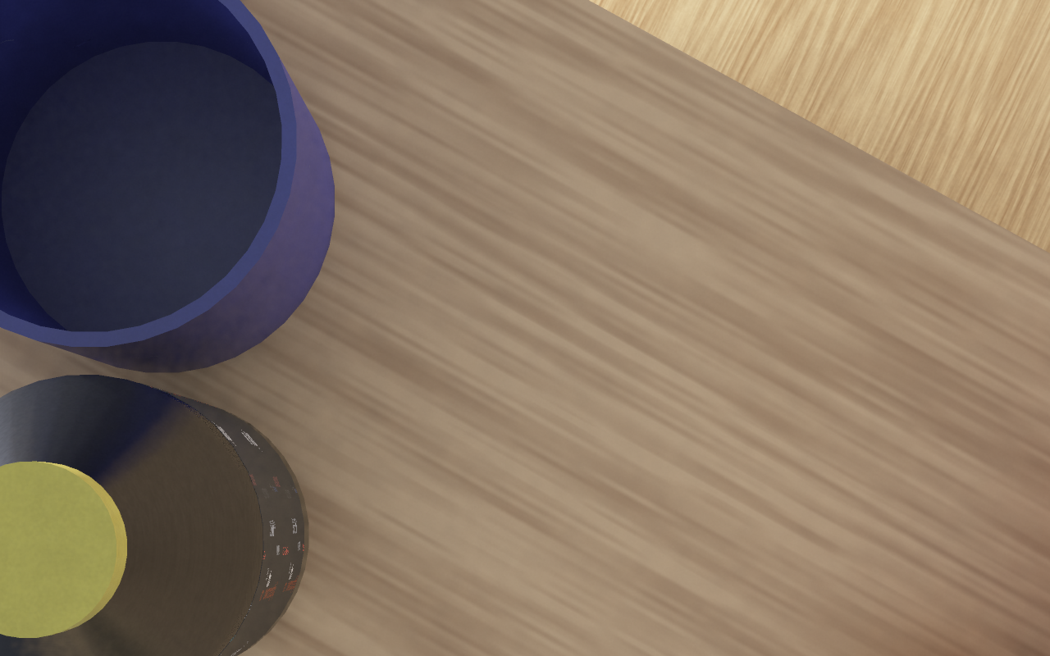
What's the depth to pixel (277, 489)? No need to be exact. About 0.62 m.
By what amount is pixel (390, 439) deeper than pixel (286, 178)? No need to be exact. About 0.11 m.
Camera-to-pixel (26, 378) range? No need to be exact. About 0.69 m.
Depth reading at pixel (185, 387)? No need to be exact. About 0.69 m.
